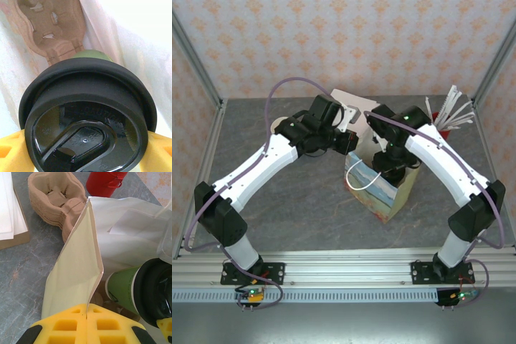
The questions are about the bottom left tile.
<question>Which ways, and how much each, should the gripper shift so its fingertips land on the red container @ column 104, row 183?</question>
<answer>4.8 cm right, then 9.0 cm up, then 37.0 cm forward.</answer>
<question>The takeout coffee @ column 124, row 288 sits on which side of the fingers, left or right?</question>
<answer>Right.</answer>
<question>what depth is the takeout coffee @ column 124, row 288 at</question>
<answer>20.0 cm.</answer>
